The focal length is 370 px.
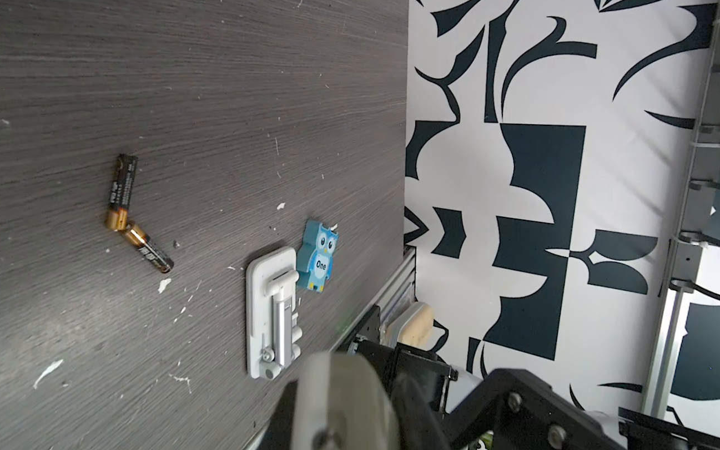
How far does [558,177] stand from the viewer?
66.0 cm

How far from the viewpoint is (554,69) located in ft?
2.011

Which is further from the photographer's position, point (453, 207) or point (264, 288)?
point (453, 207)

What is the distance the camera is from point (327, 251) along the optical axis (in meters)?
0.439

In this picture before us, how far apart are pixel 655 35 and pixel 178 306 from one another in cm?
70.8

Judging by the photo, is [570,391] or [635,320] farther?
[570,391]

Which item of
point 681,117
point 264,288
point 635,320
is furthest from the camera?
point 635,320

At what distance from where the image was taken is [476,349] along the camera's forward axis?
83.0 cm

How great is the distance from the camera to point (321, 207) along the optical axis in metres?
0.448

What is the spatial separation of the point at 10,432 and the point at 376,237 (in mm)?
482

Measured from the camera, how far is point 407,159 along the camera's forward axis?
2.523 feet

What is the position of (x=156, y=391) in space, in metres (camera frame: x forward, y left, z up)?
(0.276, 0.148, -0.111)

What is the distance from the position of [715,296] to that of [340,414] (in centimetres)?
75.0

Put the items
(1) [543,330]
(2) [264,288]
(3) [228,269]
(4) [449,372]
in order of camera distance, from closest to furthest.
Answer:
(3) [228,269], (2) [264,288], (4) [449,372], (1) [543,330]

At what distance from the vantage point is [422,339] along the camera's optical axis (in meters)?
0.749

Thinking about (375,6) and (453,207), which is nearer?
(375,6)

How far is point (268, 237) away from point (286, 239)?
0.097 ft

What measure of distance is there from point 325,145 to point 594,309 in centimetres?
57.9

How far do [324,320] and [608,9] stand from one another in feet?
1.983

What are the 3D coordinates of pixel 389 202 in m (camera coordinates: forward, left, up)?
(0.655, -0.051, 0.040)

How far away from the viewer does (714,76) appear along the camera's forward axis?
1.685ft

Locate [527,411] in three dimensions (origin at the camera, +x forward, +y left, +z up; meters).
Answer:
(0.167, -0.070, -0.072)

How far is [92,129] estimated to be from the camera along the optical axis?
204 mm
